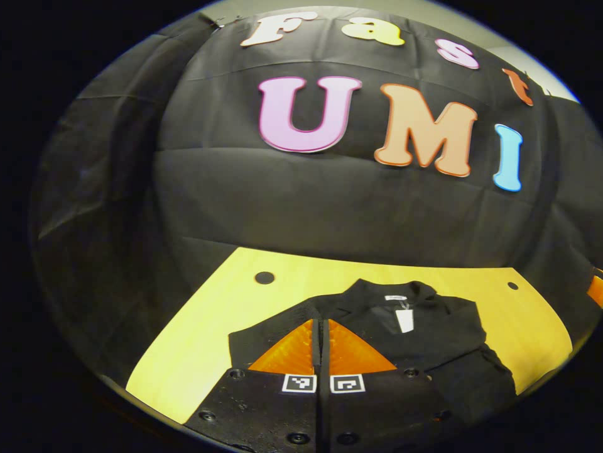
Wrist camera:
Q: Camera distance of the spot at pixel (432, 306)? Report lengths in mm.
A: The camera is 344 millimeters from the spot at pixel (432, 306).
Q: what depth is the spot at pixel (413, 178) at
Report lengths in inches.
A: Close to 20.0 inches.
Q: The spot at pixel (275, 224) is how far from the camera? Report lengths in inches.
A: About 25.2 inches from the camera.
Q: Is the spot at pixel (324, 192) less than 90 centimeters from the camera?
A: yep
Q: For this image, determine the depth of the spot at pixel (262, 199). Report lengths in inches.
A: Roughly 24.0 inches.
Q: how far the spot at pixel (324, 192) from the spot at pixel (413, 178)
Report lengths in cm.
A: About 27.5 centimeters apart.
